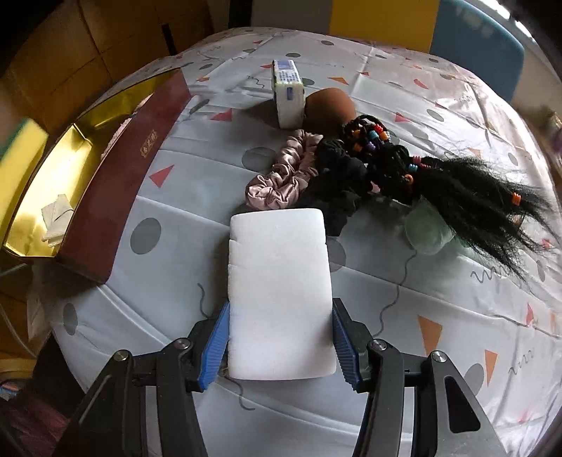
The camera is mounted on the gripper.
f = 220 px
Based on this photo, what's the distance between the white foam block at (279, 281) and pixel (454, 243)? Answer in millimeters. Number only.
150

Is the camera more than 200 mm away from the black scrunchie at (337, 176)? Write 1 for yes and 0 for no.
0

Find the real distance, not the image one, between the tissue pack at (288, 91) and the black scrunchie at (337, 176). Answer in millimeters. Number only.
90

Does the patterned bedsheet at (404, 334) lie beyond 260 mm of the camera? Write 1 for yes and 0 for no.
0

